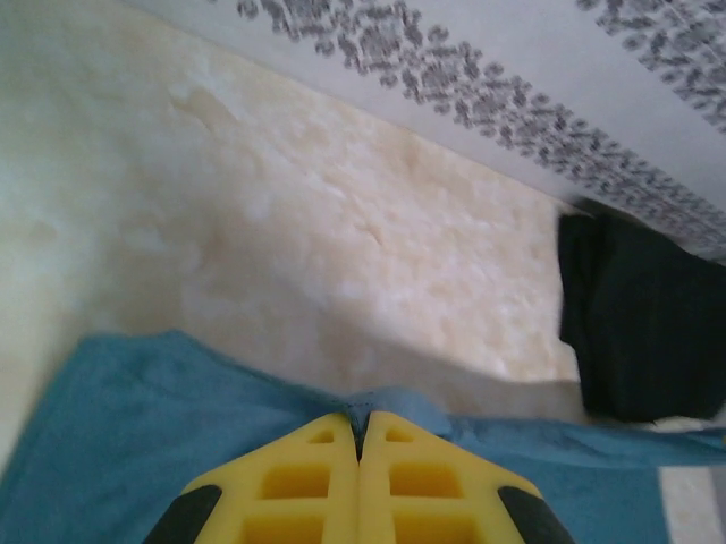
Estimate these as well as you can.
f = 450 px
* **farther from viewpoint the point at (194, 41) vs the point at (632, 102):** The point at (632, 102).
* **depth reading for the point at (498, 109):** 38.9 cm.
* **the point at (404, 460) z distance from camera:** 7.2 cm.
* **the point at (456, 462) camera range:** 7.1 cm.
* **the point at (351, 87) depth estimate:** 36.6 cm.
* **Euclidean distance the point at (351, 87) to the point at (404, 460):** 34.8 cm.
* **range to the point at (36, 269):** 23.3 cm.
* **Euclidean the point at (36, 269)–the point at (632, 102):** 45.3 cm.
